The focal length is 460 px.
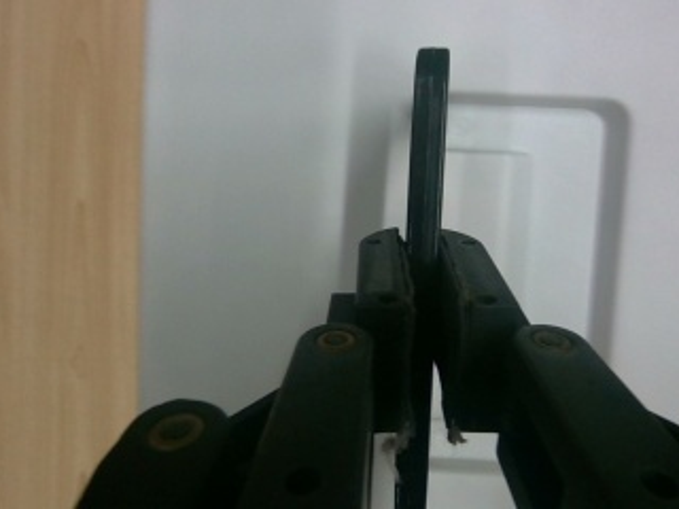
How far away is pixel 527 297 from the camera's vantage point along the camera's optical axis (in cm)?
26.7

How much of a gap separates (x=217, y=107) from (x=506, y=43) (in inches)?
6.93

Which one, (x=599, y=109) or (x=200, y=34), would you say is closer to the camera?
(x=599, y=109)

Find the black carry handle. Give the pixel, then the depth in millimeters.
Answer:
[427,147], 93 millimeters

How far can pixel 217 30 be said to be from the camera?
11.18 inches

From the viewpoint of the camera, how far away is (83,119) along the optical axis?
0.978ft

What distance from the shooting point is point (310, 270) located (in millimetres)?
284

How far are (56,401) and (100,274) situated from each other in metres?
0.090

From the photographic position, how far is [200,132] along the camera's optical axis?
0.289m

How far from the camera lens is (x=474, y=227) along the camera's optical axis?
269mm

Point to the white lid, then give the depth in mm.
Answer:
[264,160], 284 mm

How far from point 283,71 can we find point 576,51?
17.2cm

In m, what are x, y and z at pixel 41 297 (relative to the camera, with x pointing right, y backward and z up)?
(-0.190, -0.309, -0.028)

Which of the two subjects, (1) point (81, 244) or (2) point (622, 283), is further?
(1) point (81, 244)

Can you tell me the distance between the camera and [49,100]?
301 mm

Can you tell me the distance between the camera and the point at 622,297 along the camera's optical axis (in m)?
0.260

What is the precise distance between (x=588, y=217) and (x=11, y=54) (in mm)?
368

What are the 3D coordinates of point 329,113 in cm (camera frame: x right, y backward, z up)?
(-0.5, -27.8, 8.5)
